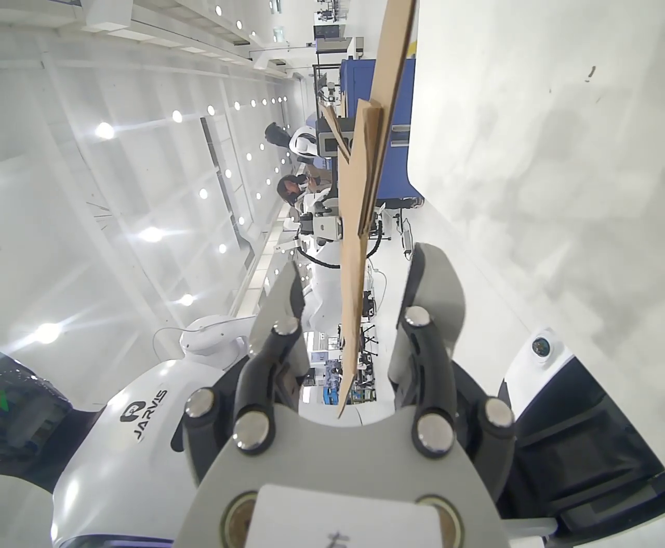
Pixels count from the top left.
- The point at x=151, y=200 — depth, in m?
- 3.850 m.
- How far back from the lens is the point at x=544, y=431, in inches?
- 23.9 in.
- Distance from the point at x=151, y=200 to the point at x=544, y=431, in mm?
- 5054 mm.
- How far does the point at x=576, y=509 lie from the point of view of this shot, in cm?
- 46.6 cm.
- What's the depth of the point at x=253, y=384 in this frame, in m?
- 0.071 m.
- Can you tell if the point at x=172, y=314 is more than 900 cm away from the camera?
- No.
